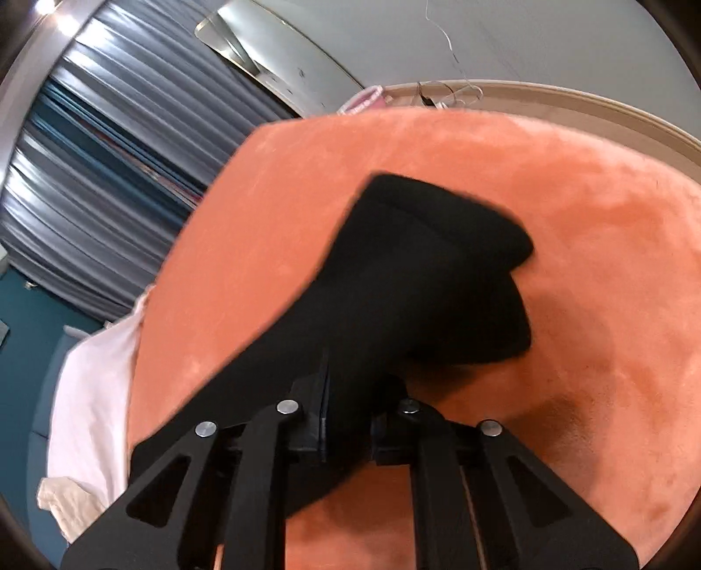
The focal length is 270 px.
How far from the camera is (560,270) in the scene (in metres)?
0.083

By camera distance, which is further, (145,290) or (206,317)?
(145,290)

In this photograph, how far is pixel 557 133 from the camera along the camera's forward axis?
0.330 ft

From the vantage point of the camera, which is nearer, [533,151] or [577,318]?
[577,318]

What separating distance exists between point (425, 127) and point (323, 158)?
137mm

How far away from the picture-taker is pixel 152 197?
57.11 inches

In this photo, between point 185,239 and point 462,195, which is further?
point 185,239

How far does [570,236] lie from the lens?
0.275ft

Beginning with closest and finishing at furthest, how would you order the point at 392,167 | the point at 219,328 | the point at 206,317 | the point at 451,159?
the point at 451,159
the point at 392,167
the point at 219,328
the point at 206,317

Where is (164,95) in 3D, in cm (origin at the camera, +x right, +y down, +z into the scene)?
(-121.2, -125.0, 111.0)

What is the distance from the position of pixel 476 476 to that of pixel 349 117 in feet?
1.235

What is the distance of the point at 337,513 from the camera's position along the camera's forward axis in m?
0.094

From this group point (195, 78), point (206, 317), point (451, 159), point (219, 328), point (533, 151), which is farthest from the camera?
point (195, 78)

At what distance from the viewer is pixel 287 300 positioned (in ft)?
0.640

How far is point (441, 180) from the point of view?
147 mm

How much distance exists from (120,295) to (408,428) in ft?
8.360

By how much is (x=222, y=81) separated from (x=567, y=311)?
6.582 ft

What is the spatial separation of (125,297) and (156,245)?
610 millimetres

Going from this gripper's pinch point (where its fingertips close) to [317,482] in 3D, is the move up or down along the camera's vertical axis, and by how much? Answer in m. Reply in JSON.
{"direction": "down", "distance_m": 0.054}

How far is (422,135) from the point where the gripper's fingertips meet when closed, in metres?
0.170

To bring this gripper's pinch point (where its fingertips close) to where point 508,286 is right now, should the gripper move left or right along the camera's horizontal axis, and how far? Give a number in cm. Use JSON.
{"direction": "right", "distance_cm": 6.3}

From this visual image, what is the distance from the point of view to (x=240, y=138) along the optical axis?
4.994 ft

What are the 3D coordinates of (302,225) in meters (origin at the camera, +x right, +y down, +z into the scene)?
(-0.043, -0.055, 0.236)

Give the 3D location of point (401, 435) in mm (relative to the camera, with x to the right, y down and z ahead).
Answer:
(15, 43, 68)

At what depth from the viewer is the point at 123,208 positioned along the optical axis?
1374mm

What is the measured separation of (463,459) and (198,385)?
0.917ft

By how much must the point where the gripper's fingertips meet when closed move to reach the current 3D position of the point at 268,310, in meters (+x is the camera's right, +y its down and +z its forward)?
(-0.066, -0.017, 0.079)
